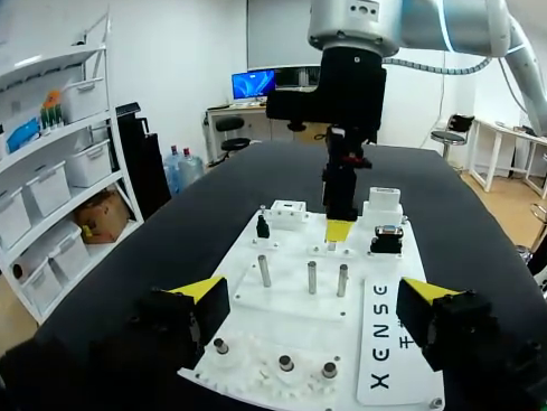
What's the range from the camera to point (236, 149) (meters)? 2.27 m or so.
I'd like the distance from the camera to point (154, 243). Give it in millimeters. Looks like 358 mm.
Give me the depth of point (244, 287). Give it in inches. About 10 in from the camera.
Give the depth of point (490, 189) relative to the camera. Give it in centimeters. 192 cm from the camera.
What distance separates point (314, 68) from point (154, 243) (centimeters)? roughly 313 cm
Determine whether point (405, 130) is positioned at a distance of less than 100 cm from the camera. No.
